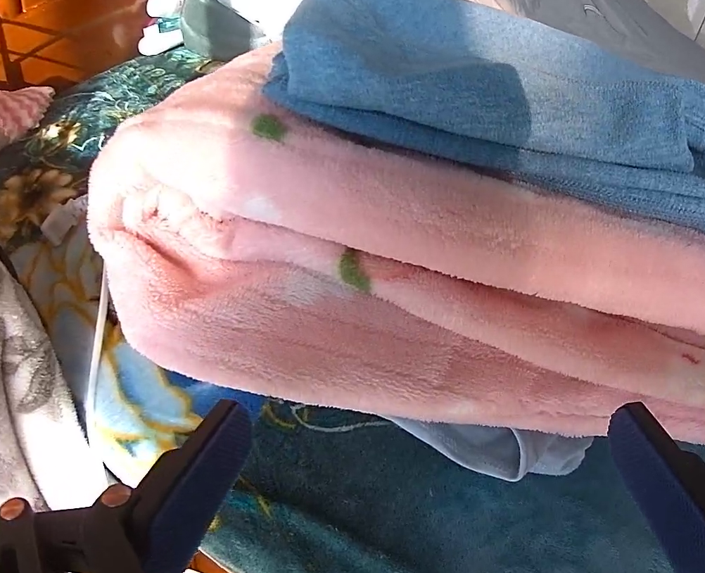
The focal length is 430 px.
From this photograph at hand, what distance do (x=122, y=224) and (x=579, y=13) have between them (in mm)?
936

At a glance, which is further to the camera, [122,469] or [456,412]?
[122,469]

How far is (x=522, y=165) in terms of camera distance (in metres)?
0.113

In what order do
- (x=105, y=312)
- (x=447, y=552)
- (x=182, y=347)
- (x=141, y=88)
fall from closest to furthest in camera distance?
(x=182, y=347) → (x=447, y=552) → (x=105, y=312) → (x=141, y=88)

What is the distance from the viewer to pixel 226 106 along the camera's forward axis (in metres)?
0.125

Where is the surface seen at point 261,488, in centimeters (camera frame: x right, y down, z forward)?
(-4.1, 8.5, 16.8)

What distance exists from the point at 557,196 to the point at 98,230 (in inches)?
6.12

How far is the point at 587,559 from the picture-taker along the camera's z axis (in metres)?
0.148

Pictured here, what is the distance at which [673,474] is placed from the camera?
0.061 meters

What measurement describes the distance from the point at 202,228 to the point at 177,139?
3.5 centimetres

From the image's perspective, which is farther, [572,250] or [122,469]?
[122,469]

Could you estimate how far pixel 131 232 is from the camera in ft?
0.472

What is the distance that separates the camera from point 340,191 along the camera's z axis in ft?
0.374

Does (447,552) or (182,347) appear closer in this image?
(182,347)

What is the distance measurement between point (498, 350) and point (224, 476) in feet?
0.294

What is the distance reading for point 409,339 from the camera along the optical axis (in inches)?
5.27

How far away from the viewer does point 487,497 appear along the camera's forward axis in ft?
0.552

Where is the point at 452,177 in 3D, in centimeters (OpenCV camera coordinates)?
(2.7, -3.0, 11.5)

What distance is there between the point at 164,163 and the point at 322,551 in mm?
153

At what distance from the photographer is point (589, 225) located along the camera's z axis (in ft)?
0.360

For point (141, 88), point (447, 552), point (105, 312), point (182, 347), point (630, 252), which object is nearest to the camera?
point (630, 252)

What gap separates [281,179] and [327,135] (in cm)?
1.9

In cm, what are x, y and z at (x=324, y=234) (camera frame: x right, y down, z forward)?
(-0.8, -1.4, 12.1)
